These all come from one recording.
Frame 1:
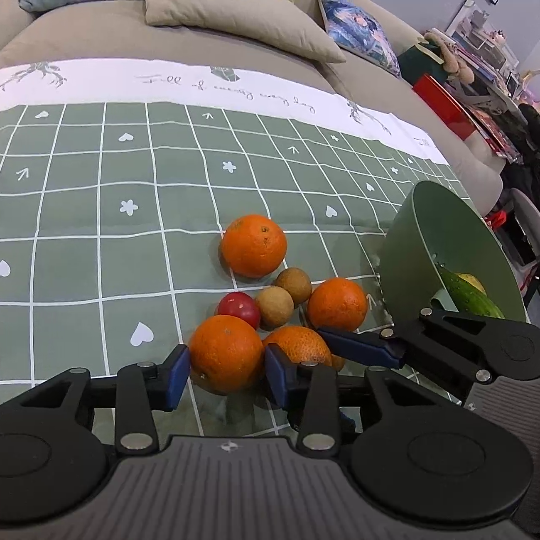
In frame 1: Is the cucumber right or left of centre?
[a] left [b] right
b
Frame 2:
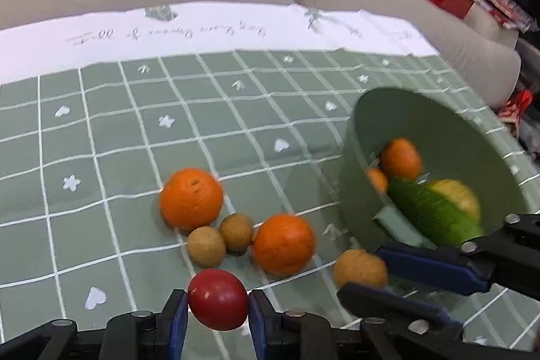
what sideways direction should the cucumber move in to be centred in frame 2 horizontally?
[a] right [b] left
b
